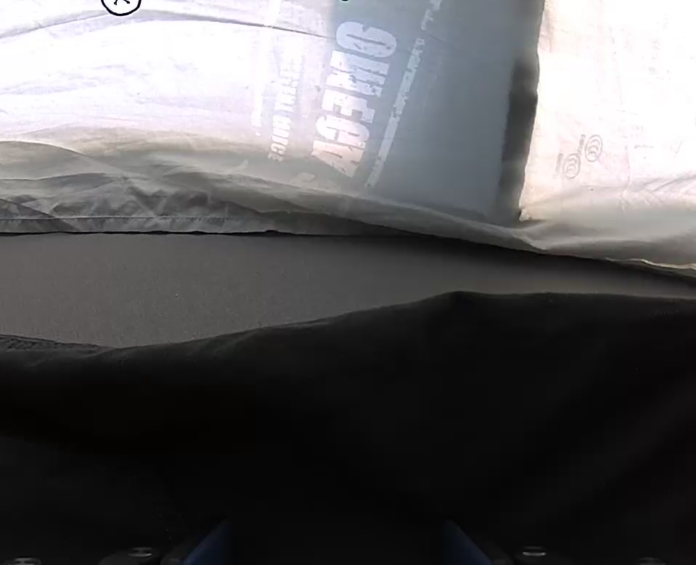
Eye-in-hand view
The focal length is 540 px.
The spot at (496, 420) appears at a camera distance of 0.137 meters.
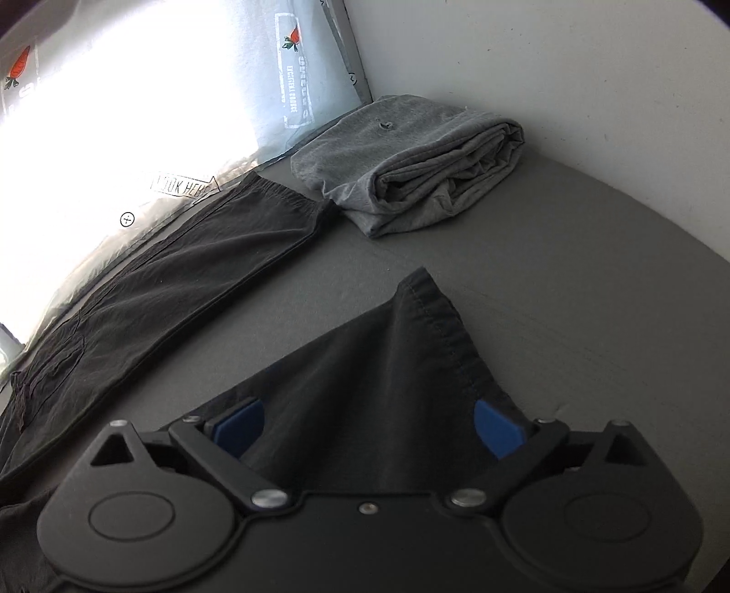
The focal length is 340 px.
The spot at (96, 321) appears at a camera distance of 0.364 meters.
